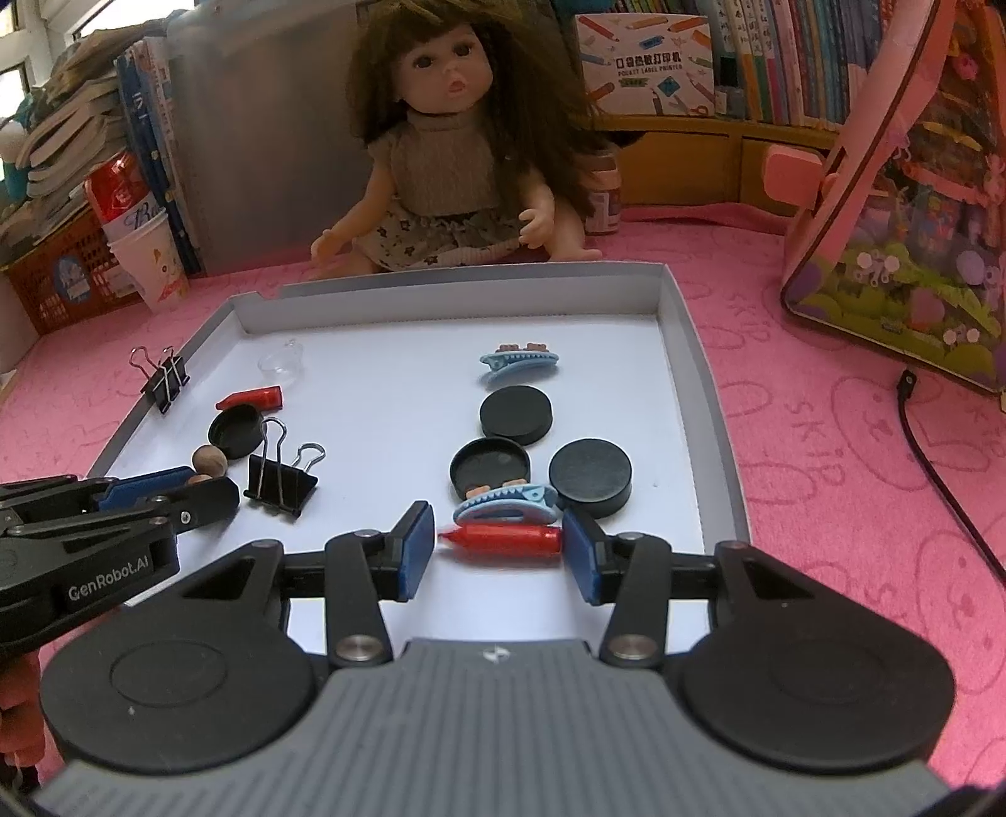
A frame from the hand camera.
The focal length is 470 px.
Prompt: width of the black puck at <515, 412>? No need to be exact.
Response: 3 centimeters.

Prompt: Which lies at a shorter distance from the camera: the pink house box or the blue hair clip at <511, 503>?
Response: The blue hair clip.

